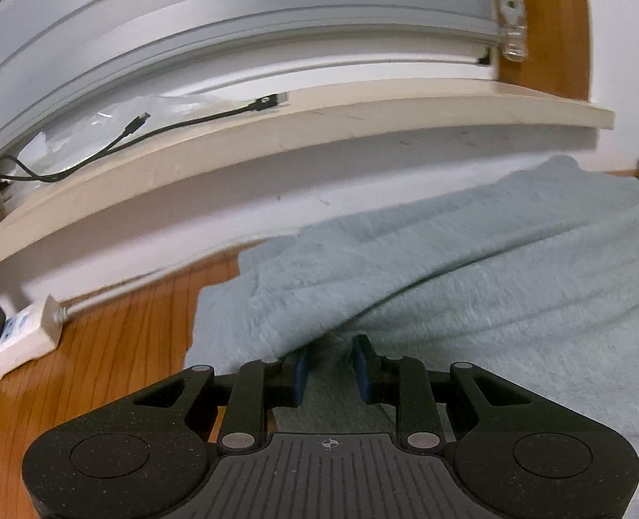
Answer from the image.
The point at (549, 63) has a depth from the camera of 240 millimetres.
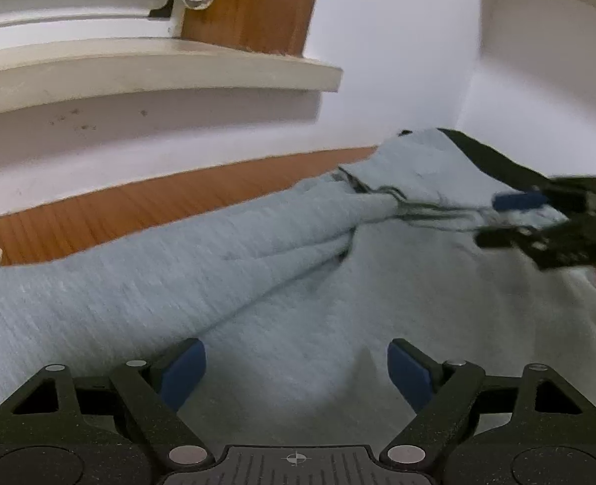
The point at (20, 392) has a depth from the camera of 72 millimetres.
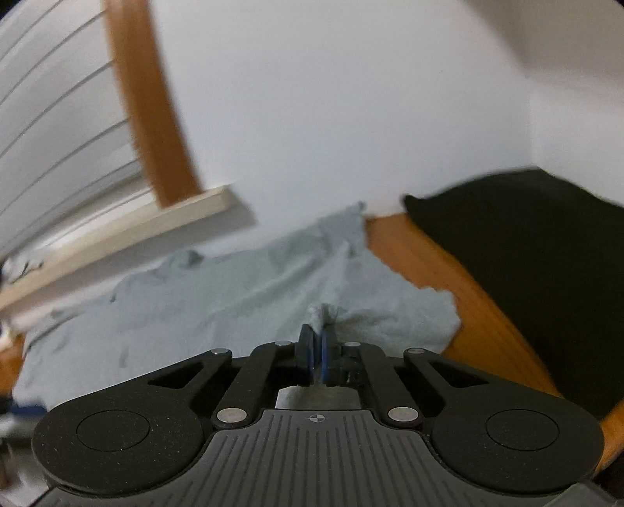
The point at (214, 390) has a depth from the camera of 69 millimetres.
